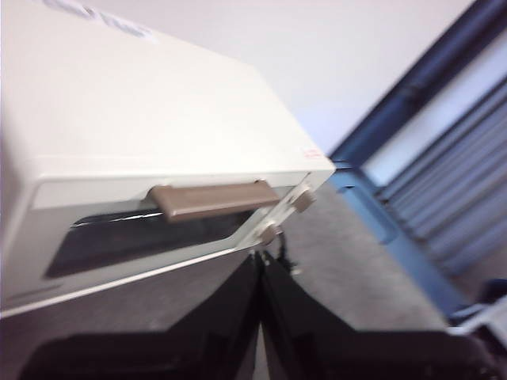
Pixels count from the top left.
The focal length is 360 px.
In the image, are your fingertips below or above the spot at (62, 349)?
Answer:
Above.
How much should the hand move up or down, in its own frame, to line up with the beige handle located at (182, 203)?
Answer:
3.1 cm down.
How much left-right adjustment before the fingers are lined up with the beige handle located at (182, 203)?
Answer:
5.8 cm to the left.
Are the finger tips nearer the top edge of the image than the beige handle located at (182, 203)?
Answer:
No.
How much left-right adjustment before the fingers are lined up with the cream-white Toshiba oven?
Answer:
7.8 cm to the left.
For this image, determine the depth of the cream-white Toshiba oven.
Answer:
26.2 cm.
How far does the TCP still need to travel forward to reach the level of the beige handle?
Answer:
14.1 cm.
